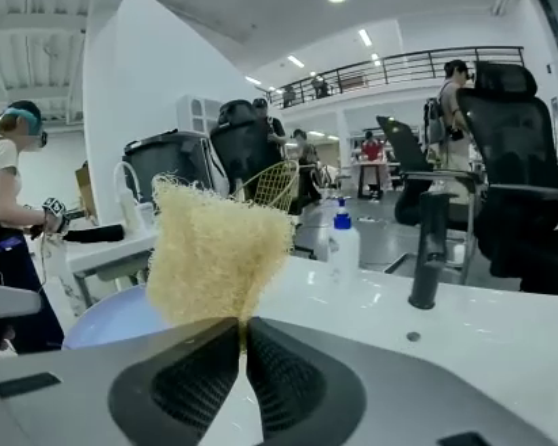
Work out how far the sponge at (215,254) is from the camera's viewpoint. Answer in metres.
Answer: 0.10m
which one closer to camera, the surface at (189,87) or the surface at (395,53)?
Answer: the surface at (189,87)
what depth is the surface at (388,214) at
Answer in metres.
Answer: 2.61m
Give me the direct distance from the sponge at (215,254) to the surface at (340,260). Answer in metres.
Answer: 0.28m
